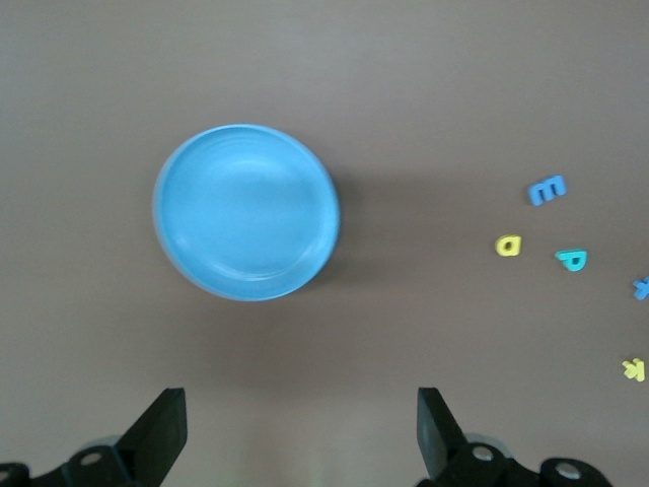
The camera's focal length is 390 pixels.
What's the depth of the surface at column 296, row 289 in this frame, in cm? Estimated at 45.3 centimetres.
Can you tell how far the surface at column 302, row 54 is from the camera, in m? It's 0.396 metres away.
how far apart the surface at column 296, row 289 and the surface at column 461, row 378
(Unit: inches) About 10.2 inches apart.
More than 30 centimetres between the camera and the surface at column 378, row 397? yes
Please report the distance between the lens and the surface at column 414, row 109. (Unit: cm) Estimated at 41.3 centimetres.
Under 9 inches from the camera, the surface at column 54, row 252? no
